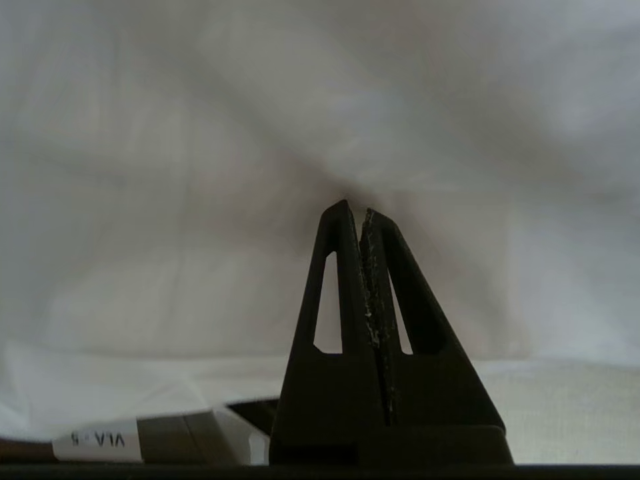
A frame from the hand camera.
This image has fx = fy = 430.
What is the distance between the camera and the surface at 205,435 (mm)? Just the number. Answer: 439
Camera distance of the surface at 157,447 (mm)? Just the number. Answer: 449
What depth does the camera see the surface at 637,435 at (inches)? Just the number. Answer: 23.2
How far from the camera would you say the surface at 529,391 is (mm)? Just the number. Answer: 603
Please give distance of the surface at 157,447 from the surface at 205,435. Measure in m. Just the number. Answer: 0.056
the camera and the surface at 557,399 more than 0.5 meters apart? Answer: Yep
